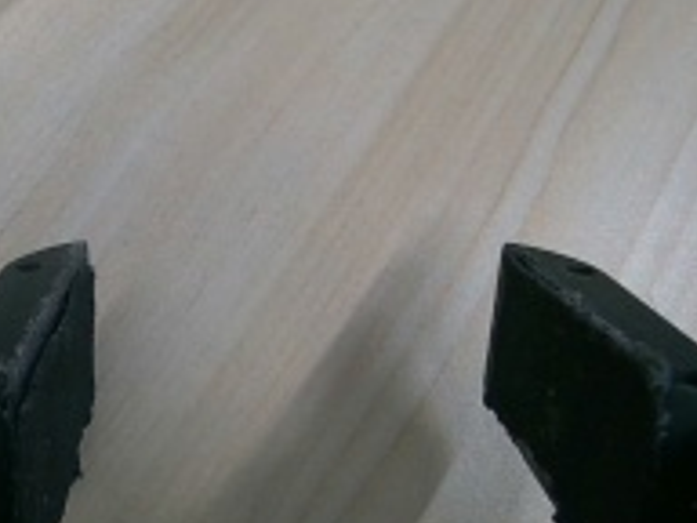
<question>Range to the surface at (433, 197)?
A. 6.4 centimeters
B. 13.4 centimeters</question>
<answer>B. 13.4 centimeters</answer>
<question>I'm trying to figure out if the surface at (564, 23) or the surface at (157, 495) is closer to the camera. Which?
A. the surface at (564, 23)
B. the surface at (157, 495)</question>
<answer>B. the surface at (157, 495)</answer>
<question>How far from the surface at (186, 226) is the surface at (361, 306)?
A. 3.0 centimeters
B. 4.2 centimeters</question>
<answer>A. 3.0 centimeters</answer>
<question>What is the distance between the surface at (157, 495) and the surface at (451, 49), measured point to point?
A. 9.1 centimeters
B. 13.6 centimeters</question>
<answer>A. 9.1 centimeters</answer>
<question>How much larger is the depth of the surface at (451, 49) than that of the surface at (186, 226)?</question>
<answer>2.4 centimeters</answer>
